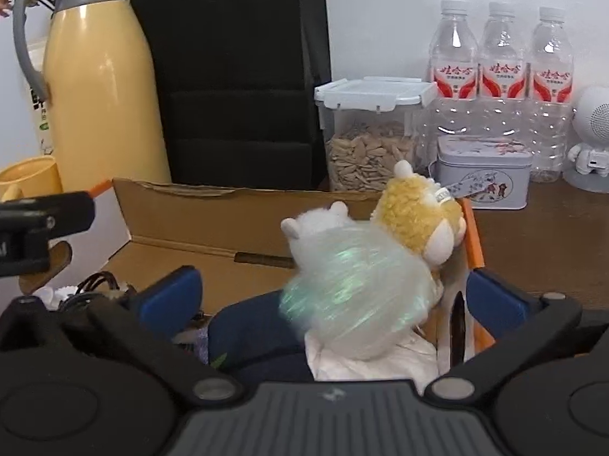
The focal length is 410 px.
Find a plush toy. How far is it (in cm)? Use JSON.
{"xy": [415, 207], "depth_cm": 23.1}
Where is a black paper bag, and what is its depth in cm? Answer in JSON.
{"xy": [230, 7], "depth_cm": 43.7}
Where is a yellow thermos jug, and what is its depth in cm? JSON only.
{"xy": [96, 84], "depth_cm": 36.0}
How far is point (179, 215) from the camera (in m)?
0.36
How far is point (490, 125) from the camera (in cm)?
47.8
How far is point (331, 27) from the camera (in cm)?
53.1
